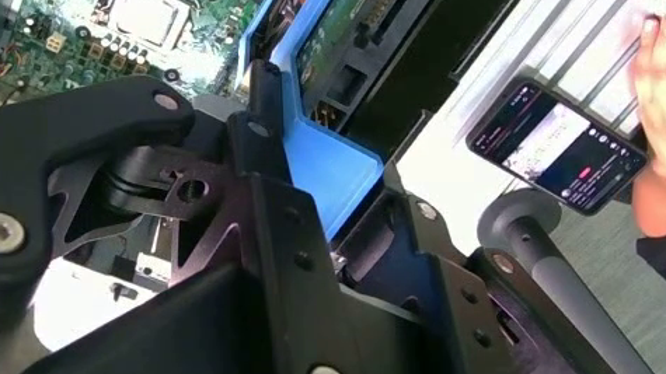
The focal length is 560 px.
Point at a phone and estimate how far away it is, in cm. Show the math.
Location: (534, 135)
Edge pixels: (535, 185), (579, 112)
Apparent size = √((579 - 535)² + (185 - 112)²) = 85 px
Physical size ≈ 7.7 cm
Depth = focal length × physical size / apparent size = 560 × 7.7 / 85 = 50.7 cm
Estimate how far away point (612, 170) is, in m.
0.505
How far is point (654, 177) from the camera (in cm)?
53.3
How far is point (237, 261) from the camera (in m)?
0.087
